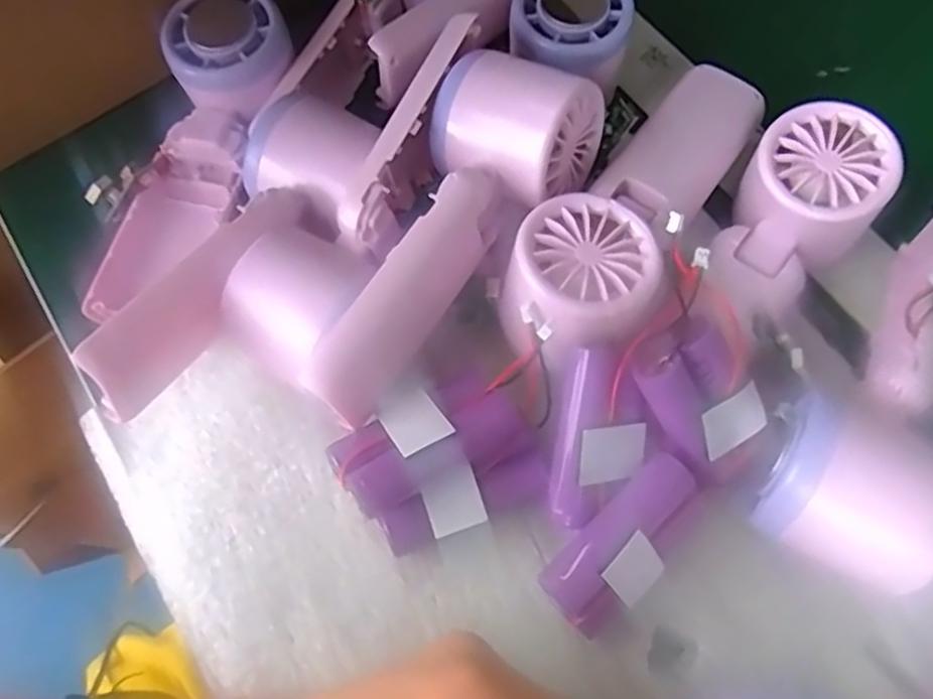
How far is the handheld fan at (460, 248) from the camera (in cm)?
27.1
